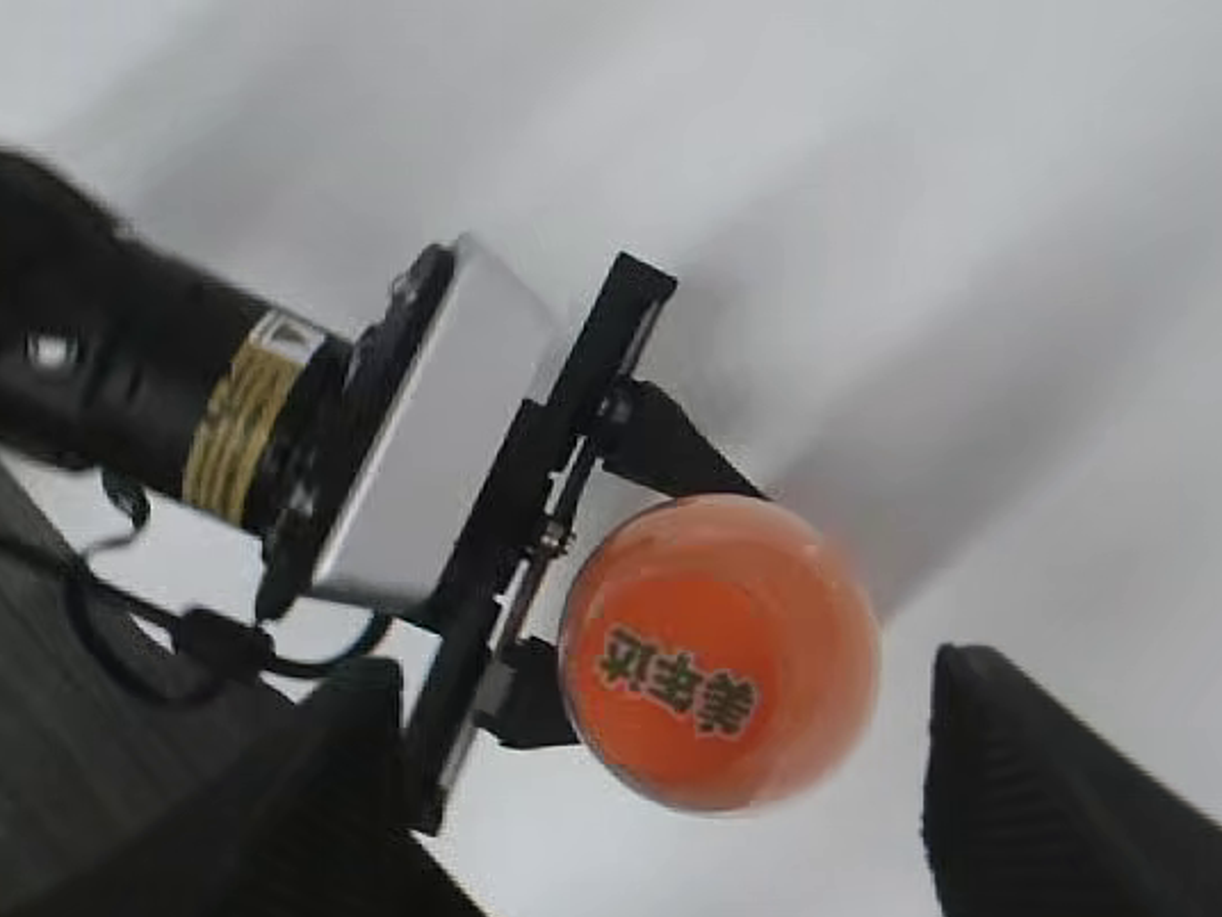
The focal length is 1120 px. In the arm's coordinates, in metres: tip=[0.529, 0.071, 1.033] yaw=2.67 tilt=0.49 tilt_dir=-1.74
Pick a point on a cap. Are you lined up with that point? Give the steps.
Cap: at (721, 655)
Spot straight below the gripper: (700, 701)
Offset right in the picture ≈ 0.003 m
Offset up in the picture ≈ 0.006 m
Picture right, in the arm's axes = (cos(yaw), sin(yaw)) = (cos(2.67), sin(2.67)) = (-0.891, 0.454)
Picture up, in the arm's axes = (-sin(yaw), cos(yaw)) = (-0.454, -0.891)
Move = offset right × picture right + offset up × picture up = 0.003 × (-0.891, 0.454) + 0.006 × (-0.454, -0.891) = (-0.005, -0.004) m
New position = tip + move = (0.529, 0.071) + (-0.005, -0.004) = (0.524, 0.067) m
Length of the move = √((-0.005)² + (-0.004)²) = 0.006 m
Lined up (within 0.02 m)? 0.006 < 0.02, so yes
